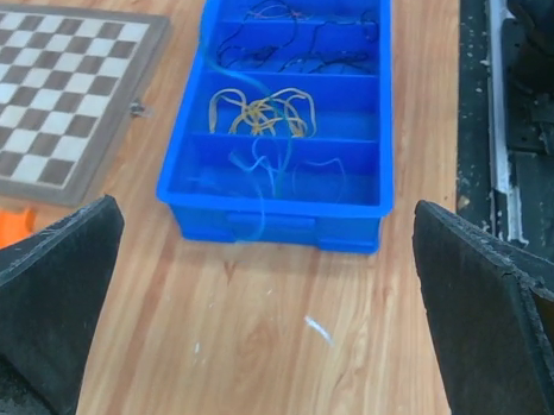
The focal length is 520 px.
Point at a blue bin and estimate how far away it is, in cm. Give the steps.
Location: (316, 182)
Edges: (181, 105), (391, 105)
Apparent size = 391 - 181 = 210 px
Actual size ~ 19.8 cm
Distance = focal length * actual size / apparent size = 520 * 19.8 / 210 = 49.0 cm
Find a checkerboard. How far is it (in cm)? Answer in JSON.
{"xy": [5, 125], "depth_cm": 57.9}
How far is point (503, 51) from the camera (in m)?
0.609
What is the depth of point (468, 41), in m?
0.654
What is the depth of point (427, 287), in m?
0.135
